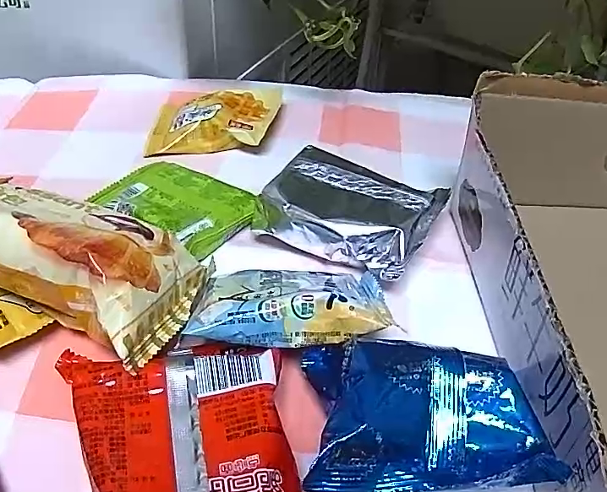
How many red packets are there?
Just one
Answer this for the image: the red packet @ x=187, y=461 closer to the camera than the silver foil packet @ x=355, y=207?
yes
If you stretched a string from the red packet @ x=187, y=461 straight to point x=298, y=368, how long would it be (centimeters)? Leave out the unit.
7.6
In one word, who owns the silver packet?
Unknown
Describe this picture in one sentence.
Colourful packets lie on a pink and white checked tablecloth beside an open cardboard box.
